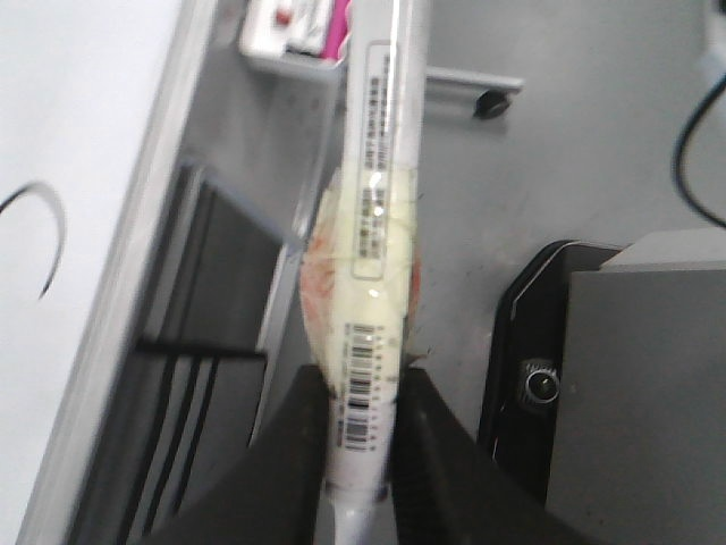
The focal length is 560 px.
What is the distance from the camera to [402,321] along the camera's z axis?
105mm

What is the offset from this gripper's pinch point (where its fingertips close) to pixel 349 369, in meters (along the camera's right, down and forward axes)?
(-0.002, -0.011, -0.014)

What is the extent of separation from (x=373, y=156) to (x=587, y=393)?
2.472ft

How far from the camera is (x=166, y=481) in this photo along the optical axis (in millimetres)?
426

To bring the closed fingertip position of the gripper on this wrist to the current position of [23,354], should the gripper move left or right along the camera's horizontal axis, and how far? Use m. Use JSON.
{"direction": "left", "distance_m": 0.146}

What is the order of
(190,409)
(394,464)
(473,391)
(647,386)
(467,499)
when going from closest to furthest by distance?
1. (467,499)
2. (394,464)
3. (190,409)
4. (647,386)
5. (473,391)

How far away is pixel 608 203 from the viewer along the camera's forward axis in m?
1.088

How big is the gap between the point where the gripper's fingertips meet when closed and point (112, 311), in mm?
191

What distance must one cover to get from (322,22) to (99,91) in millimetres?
239

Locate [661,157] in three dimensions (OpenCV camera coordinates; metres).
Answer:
(0.581, -0.180, 1.101)

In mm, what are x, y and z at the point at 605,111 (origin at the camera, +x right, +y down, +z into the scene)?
(485, -277, 1134)

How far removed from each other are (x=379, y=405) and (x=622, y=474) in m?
0.656

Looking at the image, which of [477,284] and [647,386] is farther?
[477,284]

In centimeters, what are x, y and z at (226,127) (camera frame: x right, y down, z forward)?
(-10.6, -9.4, 43.1)

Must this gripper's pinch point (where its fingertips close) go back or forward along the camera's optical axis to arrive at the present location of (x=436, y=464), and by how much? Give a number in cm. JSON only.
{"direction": "back", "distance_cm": 3.8}

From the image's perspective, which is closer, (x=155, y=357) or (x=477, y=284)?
(x=155, y=357)

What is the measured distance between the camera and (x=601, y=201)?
1.090m

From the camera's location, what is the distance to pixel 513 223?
1.097 m

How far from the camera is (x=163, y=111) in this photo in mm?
285

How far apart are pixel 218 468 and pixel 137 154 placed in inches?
14.44

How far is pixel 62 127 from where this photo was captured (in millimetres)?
250

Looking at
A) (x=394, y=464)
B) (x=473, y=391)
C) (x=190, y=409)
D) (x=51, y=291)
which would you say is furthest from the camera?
(x=473, y=391)

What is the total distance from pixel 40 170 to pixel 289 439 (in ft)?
0.703

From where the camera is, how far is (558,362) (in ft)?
2.848

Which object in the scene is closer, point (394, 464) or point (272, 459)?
point (272, 459)

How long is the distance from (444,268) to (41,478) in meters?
0.892

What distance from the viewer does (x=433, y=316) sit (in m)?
1.067
